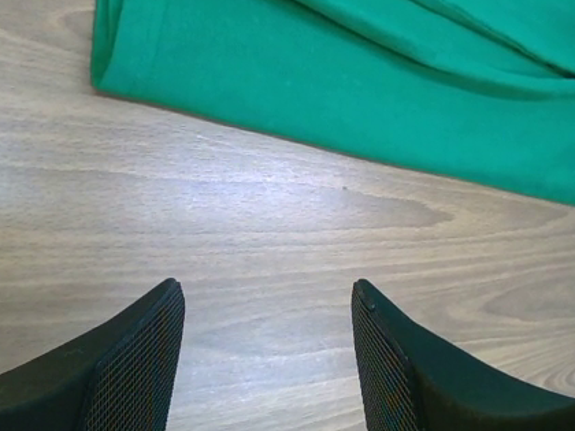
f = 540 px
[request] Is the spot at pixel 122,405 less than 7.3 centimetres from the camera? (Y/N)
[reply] N
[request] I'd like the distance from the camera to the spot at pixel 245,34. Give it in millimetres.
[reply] 279
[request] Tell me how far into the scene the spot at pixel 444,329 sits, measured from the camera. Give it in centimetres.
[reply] 36.2
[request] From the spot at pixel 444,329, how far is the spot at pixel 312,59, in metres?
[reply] 0.198
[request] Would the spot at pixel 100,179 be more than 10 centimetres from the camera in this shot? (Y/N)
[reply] Y
